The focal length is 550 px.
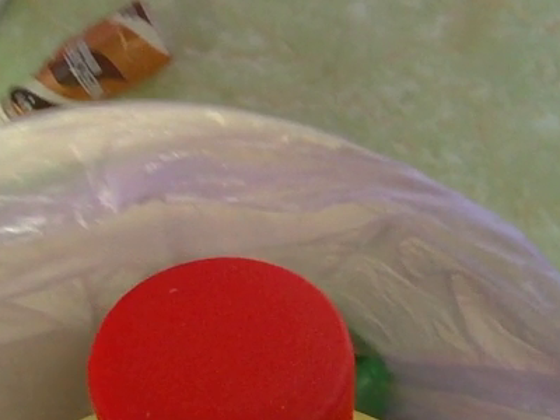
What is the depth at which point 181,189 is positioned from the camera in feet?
0.497

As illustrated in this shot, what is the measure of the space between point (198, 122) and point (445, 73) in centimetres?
38.2

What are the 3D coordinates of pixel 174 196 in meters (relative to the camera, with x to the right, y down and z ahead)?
(-0.030, -0.004, 0.153)

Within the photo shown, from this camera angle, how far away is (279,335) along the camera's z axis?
6.4cm

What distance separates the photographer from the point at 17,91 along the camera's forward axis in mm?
431

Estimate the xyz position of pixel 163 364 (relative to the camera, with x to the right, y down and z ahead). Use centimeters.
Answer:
(-1.3, 1.8, 6.1)

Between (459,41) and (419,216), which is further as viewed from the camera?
(459,41)

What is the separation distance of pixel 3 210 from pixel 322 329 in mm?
119

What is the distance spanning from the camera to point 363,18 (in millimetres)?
491

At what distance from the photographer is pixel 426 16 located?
1.612ft

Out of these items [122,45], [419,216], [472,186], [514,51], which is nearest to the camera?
[419,216]

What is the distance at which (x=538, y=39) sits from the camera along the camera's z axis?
19.05 inches

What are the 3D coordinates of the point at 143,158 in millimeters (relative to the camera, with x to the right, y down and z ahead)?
(-38, -14, 147)

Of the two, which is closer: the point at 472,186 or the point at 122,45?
the point at 122,45

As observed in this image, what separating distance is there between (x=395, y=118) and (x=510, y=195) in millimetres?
108

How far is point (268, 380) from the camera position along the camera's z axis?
0.195 feet

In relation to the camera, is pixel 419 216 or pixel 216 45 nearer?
pixel 419 216

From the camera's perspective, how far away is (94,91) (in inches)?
16.88

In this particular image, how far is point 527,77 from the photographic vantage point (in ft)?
1.558

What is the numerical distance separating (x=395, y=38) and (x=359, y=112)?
0.252 feet

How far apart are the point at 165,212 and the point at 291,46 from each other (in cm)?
35.9

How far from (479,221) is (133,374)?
9.4cm

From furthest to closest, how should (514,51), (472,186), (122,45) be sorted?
(514,51)
(472,186)
(122,45)
